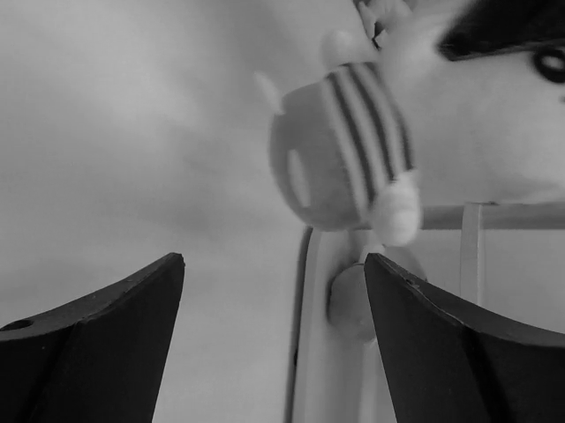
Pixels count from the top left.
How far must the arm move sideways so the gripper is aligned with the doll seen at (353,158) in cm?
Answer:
right by 3.9
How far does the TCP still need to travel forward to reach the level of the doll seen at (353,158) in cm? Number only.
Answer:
5.2
